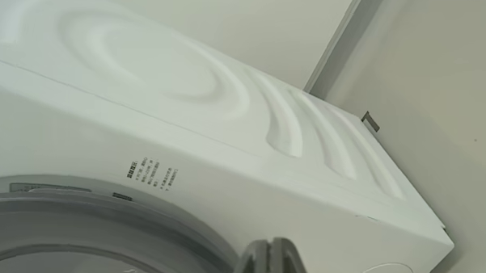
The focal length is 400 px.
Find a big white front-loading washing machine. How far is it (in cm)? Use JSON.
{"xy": [32, 161], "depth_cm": 37.2}
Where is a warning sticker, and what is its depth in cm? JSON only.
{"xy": [147, 171], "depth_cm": 39.6}
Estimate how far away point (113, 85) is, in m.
0.41
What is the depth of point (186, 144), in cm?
39.9
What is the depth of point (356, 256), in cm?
52.0
